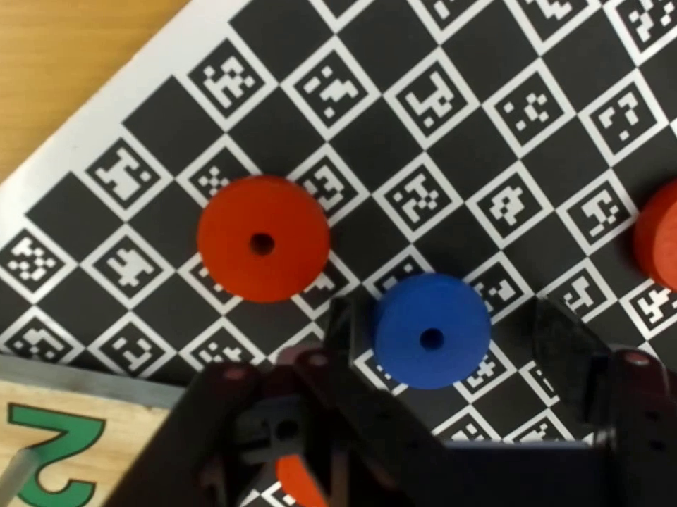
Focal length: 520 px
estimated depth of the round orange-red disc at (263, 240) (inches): 5.9
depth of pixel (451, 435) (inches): 7.1
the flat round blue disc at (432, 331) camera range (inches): 6.4
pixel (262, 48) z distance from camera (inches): 5.4
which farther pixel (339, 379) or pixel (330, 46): pixel (330, 46)
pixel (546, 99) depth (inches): 5.7
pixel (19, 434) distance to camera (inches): 6.3
